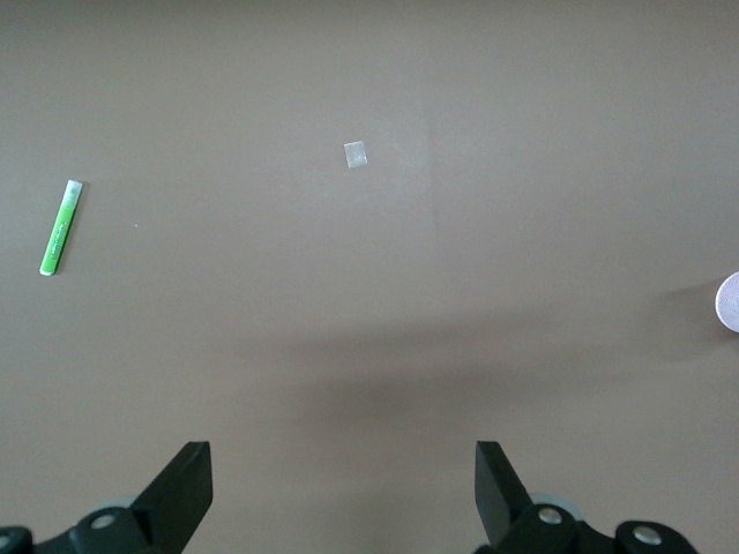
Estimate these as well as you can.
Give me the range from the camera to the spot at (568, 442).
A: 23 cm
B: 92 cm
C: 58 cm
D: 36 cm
C
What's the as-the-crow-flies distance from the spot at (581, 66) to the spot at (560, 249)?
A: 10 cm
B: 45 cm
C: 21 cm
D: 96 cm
C
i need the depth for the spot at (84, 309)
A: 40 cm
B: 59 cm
B
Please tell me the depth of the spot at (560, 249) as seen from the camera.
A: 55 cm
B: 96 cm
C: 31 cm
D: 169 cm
A
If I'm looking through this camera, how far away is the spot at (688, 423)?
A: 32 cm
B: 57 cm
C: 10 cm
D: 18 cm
B
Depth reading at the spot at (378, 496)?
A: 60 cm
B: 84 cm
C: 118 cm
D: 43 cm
A
